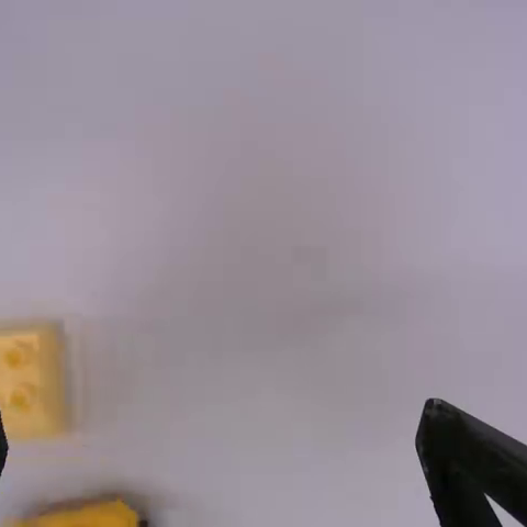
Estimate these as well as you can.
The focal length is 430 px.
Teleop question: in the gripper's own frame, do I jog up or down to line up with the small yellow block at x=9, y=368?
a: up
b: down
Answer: b
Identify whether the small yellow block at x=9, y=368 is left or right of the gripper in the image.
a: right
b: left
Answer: b
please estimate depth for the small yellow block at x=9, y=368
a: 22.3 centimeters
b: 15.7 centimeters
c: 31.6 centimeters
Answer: b
